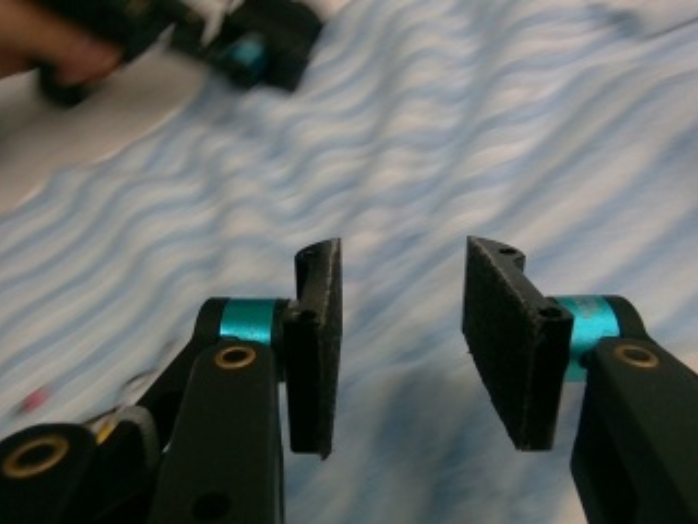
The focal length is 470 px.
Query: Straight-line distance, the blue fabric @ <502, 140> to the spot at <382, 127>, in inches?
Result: 1.9 in
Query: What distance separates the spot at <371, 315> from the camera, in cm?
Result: 14.9 cm
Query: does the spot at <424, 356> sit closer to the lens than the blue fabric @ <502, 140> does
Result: Yes
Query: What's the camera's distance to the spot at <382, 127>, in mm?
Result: 192 mm
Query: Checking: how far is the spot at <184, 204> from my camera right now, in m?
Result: 0.194 m
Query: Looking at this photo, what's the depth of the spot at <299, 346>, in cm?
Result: 7.3 cm
